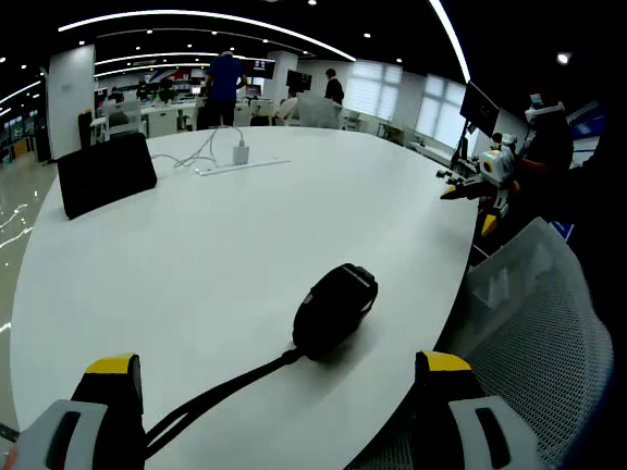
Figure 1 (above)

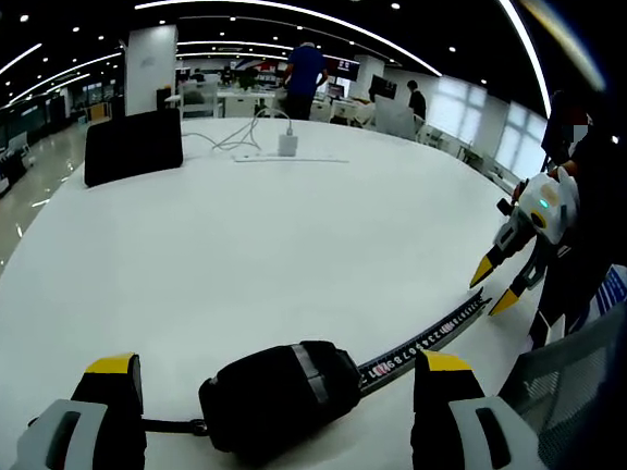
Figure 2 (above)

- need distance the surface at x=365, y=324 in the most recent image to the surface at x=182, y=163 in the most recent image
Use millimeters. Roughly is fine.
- 460 mm.
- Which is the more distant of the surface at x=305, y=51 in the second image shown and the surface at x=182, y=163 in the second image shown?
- The surface at x=305, y=51 in the second image shown.
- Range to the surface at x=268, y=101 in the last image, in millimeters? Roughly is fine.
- 2798 mm.
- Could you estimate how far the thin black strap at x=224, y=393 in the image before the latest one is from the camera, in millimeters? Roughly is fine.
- 157 mm.
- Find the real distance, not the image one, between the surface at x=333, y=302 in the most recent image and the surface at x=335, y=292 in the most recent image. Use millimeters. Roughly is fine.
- 15 mm.
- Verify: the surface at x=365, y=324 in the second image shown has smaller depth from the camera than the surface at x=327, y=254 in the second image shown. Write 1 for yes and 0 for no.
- 1
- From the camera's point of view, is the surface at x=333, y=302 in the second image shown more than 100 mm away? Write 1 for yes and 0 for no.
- 1
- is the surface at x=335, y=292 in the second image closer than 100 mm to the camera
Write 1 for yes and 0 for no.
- 0
